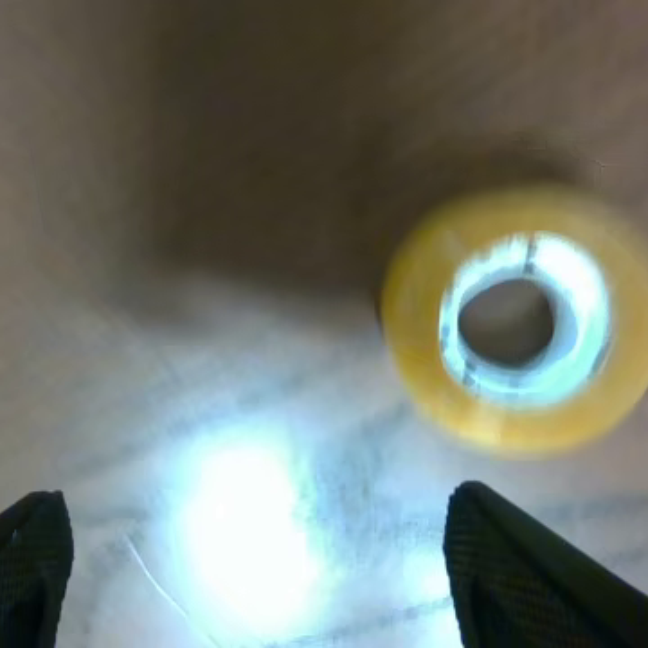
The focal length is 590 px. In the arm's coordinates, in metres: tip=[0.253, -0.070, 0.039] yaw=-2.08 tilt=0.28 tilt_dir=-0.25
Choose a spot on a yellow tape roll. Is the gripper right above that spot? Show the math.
Yellow tape roll: at (540, 234)
Going straight down, the gripper lands at: (270, 426)
Error right in the image ≈ 0.058 m
Error up in the image ≈ 0.048 m
Image right, in the arm's axes = (cos(yaw), sin(yaw)) = (cos(-2.08), sin(-2.08)) = (-0.487, -0.873)
Image up, in the arm's axes = (-sin(yaw), cos(yaw)) = (0.873, -0.487)
Move = error right × image right + error up × image up = 0.058 × (-0.487, -0.873) + 0.048 × (0.873, -0.487) = (0.014, -0.074) m
Target = tip + move = (0.253, -0.070) + (0.014, -0.074) = (0.267, -0.144) m
Distance to move = √(0.014² + (-0.074)²) = 0.075 m
Lined up (within 0.02 m)? 0.075 ≥ 0.02, so no
